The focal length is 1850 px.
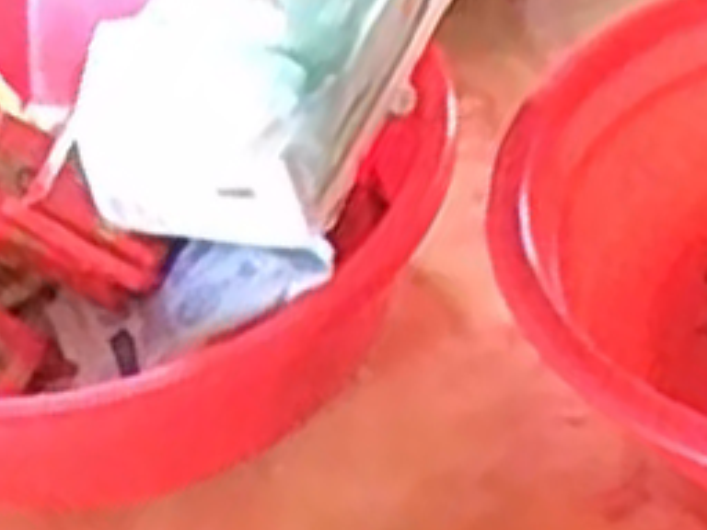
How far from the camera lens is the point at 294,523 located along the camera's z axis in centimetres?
73.2

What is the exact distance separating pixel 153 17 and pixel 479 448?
21.5cm

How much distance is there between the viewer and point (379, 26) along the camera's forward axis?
0.70 metres

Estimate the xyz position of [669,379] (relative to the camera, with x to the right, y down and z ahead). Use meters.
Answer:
(0.128, 0.046, 0.741)

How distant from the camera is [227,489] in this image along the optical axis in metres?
0.74

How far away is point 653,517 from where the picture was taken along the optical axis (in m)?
0.72

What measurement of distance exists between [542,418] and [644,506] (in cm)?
6.2

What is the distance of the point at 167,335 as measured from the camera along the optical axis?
28.09 inches

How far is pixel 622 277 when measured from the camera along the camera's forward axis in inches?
30.52

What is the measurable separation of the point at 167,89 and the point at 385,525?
0.19 m

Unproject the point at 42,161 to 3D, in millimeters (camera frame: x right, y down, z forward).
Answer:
(-125, -42, 759)

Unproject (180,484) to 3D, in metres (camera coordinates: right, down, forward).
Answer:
(-0.069, 0.088, 0.743)

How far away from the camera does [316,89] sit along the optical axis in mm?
681

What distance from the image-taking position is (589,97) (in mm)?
776

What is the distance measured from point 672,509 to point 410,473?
0.11 metres

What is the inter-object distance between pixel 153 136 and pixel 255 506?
0.15m

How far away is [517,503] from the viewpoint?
730 mm

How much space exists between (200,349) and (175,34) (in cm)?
12.0
